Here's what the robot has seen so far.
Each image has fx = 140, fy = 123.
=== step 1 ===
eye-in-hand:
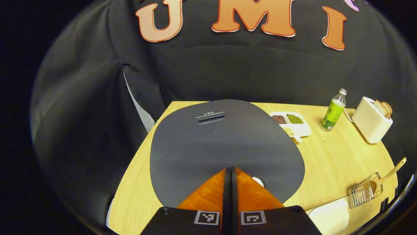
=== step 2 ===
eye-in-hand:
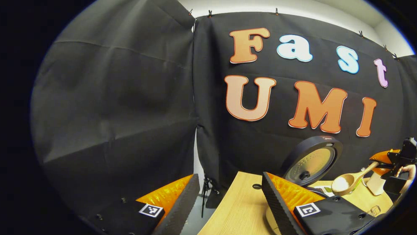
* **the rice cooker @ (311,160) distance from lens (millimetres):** 321
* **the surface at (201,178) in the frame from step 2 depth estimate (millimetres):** 1159
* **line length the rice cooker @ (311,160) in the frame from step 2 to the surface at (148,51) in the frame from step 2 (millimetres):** 877
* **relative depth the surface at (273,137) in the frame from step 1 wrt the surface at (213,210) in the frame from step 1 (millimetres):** 101
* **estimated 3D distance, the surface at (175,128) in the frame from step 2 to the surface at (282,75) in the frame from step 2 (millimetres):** 769
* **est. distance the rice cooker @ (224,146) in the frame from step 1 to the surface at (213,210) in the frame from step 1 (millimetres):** 111
